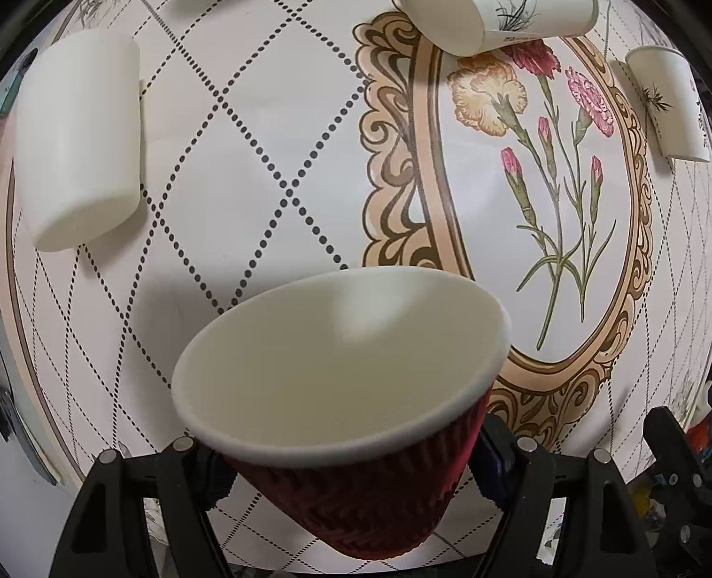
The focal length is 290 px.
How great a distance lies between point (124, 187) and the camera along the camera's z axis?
0.082m

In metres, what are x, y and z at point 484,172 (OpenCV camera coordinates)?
(0.059, -0.054, 0.116)

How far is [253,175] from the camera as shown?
11.3 centimetres

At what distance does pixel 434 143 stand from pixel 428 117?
0.013 meters

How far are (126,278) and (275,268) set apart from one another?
8.8 cm

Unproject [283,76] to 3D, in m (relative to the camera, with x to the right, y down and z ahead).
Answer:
(-0.033, -0.100, 0.105)

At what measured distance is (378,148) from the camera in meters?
0.113

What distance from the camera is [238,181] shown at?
4.47 inches

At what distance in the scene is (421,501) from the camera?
2.36 inches

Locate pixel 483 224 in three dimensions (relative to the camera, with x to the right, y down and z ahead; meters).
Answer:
(0.058, -0.030, 0.121)

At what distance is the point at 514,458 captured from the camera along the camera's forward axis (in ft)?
0.212

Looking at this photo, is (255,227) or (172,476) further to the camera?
(255,227)

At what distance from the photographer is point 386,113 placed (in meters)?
0.111

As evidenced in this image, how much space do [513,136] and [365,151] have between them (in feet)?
0.248

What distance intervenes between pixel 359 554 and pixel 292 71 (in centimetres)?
20.4

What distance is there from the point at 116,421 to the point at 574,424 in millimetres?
330

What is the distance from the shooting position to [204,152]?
0.110m

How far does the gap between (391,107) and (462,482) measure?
21.9cm

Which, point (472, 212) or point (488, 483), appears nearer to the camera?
point (488, 483)

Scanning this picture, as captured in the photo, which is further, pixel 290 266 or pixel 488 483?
pixel 290 266

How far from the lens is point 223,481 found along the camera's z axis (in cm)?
6.8
